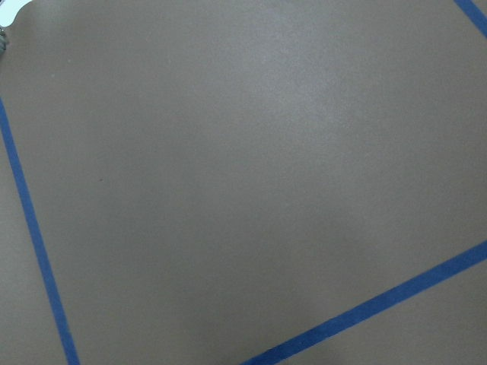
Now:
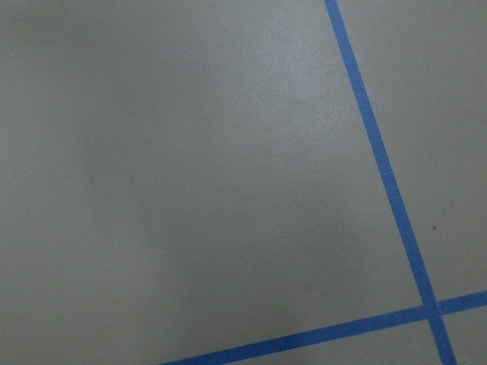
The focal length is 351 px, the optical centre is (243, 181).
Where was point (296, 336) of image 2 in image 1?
[467, 253]
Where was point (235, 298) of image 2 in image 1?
[382, 232]
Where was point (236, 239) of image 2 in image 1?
[361, 171]
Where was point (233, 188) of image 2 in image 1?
[341, 121]
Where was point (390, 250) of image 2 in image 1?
out of view
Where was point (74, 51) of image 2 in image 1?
[129, 40]
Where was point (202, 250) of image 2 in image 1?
[328, 192]
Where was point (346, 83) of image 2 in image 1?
out of view
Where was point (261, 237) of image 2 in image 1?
[389, 161]
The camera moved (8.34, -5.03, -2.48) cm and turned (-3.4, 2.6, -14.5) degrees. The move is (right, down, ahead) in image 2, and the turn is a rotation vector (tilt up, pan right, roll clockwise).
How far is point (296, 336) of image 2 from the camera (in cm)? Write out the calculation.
In image 1: (467, 253)
Lens distortion: small
Corrected for the turn = (467, 253) rotated by (3.4, -2.6, 14.5) degrees = (421, 280)
Disparity in x = 421 - 296 = 125 px
Pixels from centre = 421 - 243 = 178 px
Depth = (focal length * move right - pixels from centre * move ahead) / disparity = (351 * 8.34 - 178 * (-2.48)) / 125 = (2927.34 - (-441.44)) / 125 = 3368.78 / 125 = 27.0 cm
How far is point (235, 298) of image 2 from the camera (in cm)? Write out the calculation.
In image 1: (382, 232)
Lens distortion: small
Corrected for the turn = (382, 232) rotated by (3.4, -2.6, 14.5) degrees = (349, 241)
Disparity in x = 349 - 235 = 114 px
Pixels from centre = 349 - 243 = 106 px
Depth = (focal length * move right - pixels from centre * move ahead) / disparity = (351 * 8.34 - 106 * (-2.48)) / 114 = (2927.34 - (-262.88)) / 114 = 3190.22 / 114 = 28.0 cm
